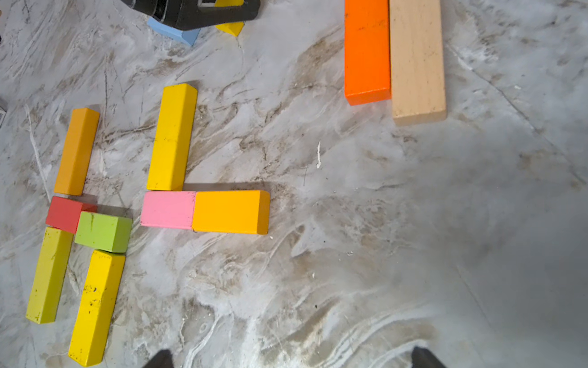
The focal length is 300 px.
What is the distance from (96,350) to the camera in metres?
0.262

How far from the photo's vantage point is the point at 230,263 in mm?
229

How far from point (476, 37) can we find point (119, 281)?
0.329 meters

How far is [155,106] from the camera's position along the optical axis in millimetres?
305

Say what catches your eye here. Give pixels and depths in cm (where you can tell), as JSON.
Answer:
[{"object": "desk", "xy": [335, 298], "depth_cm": 19.0}, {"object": "blue block", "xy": [174, 33]}]

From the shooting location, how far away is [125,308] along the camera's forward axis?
26.9cm

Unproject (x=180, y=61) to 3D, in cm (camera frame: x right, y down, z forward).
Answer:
(-11.1, -11.2, 30.1)

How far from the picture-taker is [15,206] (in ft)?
1.291

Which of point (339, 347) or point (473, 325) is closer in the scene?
point (473, 325)

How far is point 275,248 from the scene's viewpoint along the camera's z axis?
0.215 metres

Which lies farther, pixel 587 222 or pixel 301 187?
pixel 301 187

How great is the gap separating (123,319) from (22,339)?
0.548 ft

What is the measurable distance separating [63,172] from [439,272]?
0.372m

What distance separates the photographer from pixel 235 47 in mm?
272

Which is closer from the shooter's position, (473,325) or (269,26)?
(473,325)

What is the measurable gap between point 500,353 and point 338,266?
91 mm

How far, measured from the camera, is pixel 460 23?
19.0cm

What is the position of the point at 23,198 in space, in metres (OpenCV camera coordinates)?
(-0.346, 0.018, 0.387)
